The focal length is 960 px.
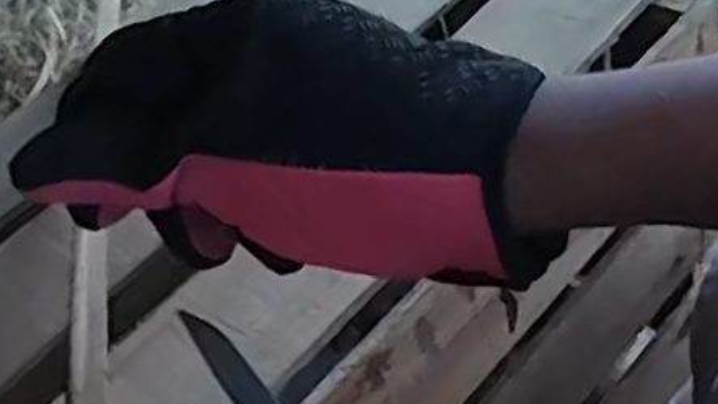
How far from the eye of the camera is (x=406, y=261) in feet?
0.89

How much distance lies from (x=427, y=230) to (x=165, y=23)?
0.09 metres

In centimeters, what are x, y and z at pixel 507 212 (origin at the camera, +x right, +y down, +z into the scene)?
(4.1, 0.3, 25.9)

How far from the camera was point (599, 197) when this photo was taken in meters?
0.27

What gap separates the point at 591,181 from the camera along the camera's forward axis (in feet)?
0.88

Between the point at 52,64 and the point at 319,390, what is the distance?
0.75m

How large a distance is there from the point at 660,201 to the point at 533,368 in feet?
1.05

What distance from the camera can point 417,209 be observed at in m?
0.26

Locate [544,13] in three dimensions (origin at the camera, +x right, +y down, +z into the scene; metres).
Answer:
(0.115, -0.116, 0.584)

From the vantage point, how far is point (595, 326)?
0.60 meters

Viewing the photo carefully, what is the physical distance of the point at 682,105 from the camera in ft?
0.85

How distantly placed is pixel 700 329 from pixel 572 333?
10.7cm

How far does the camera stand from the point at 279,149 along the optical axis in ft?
0.84

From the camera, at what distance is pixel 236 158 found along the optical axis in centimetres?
25.9

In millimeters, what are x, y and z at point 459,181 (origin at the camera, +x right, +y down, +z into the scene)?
(27, -5, 251)

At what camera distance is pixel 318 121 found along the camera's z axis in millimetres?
253

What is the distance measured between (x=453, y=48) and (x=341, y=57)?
0.04 m

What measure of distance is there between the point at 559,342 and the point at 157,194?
376 millimetres
